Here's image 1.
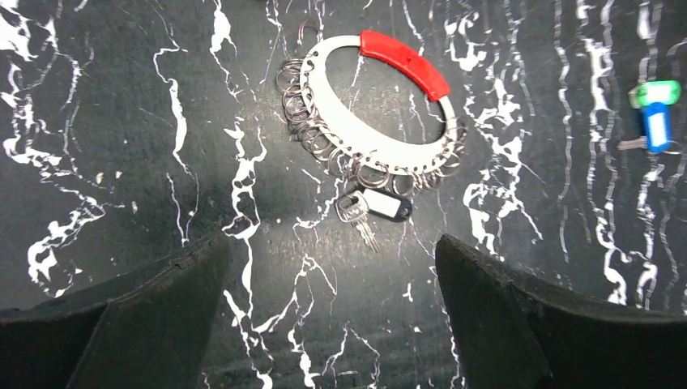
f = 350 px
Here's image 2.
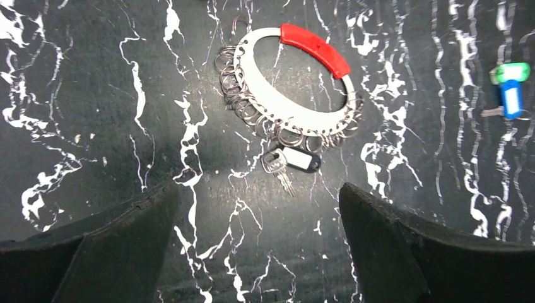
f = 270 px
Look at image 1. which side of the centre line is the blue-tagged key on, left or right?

right

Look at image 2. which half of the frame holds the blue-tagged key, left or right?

right

